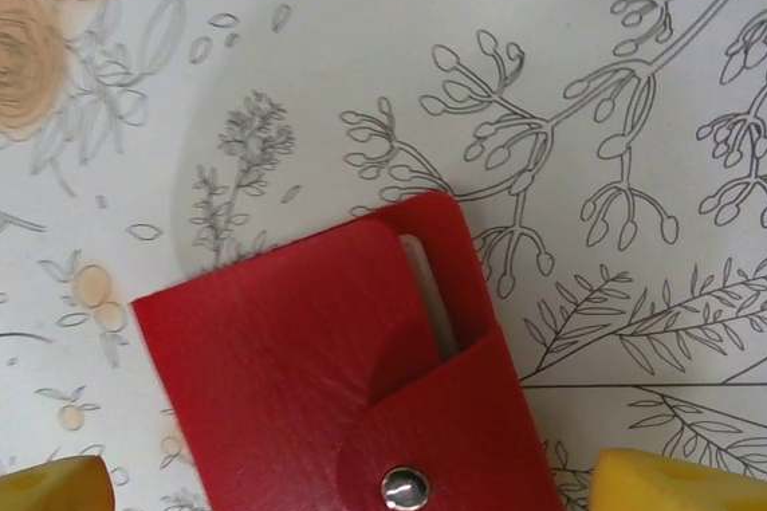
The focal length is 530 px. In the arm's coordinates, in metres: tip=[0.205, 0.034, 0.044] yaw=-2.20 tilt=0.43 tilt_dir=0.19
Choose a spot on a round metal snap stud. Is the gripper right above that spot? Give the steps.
Round metal snap stud: at (405, 488)
Spot straight below the gripper: (372, 447)
Error right in the image ≈ 0.008 m
Error up in the image ≈ -0.007 m
Image right, in the arm's axes = (cos(yaw), sin(yaw)) = (cos(-2.20), sin(-2.20)) = (-0.589, -0.808)
Image up, in the arm's axes = (-sin(yaw), cos(yaw)) = (0.808, -0.589)
Move = error right × image right + error up × image up = 0.008 × (-0.589, -0.808) + (-0.007) × (0.808, -0.589) = (-0.010, -0.002) m
New position = tip + move = (0.205, 0.034) + (-0.010, -0.002) = (0.195, 0.032) m
Length of the move = √((-0.010)² + (-0.002)²) = 0.010 m
Lined up (within 0.02 m)? 0.010 < 0.02, so yes
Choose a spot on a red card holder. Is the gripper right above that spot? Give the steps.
Red card holder: at (305, 374)
Spot straight below the gripper: (372, 447)
Error right in the image ≈ -0.016 m
Error up in the image ≈ 0.013 m
Image right, in the arm's axes = (cos(yaw), sin(yaw)) = (cos(-2.20), sin(-2.20)) = (-0.589, -0.808)
Image up, in the arm's axes = (-sin(yaw), cos(yaw)) = (0.808, -0.589)
Move = error right × image right + error up × image up = -0.016 × (-0.589, -0.808) + 0.013 × (0.808, -0.589) = (0.020, 0.005) m
New position = tip + move = (0.205, 0.034) + (0.020, 0.005) = (0.225, 0.039) m
Length of the move = √(0.020² + 0.005²) = 0.021 m
Lined up (within 0.02 m)? 0.021 ≥ 0.02, so no
